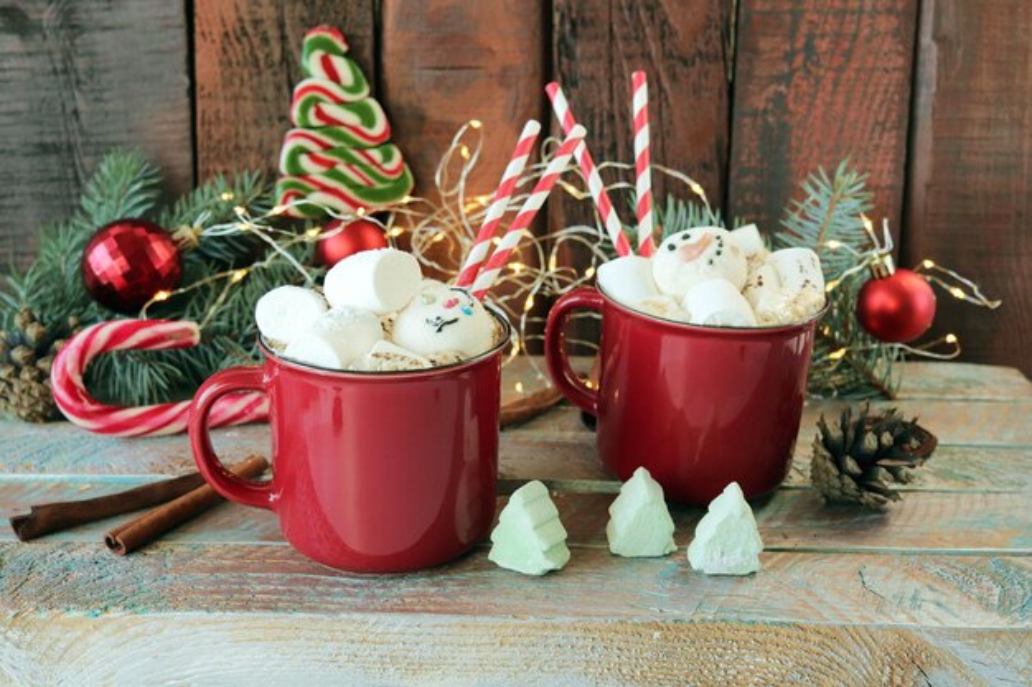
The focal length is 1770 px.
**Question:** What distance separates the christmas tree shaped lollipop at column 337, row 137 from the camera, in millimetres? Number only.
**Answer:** 873

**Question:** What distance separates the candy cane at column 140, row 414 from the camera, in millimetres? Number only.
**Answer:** 773

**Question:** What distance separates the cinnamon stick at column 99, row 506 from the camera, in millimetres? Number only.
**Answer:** 696

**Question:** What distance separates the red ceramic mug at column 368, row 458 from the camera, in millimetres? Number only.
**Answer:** 643

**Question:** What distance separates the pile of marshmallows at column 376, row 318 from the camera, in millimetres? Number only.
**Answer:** 657

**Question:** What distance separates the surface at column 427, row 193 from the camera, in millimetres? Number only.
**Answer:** 904

